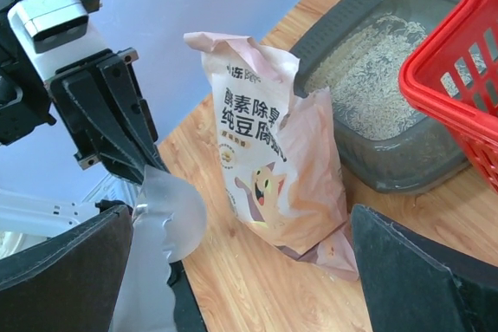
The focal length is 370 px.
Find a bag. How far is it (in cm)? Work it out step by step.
Pixel: (274, 159)
Edges: (249, 37), (310, 262)
Apparent span = sqrt((310 - 249)^2 + (262 - 37)^2) = 233 px
Physical span ≈ 29.8 cm
Distance = focal length * physical span / apparent span = 370 * 29.8 / 233 = 47.3 cm
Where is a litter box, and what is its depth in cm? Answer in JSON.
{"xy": [404, 156], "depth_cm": 40.5}
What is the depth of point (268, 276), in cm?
56.4
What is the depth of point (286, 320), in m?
0.517
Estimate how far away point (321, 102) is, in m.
0.410
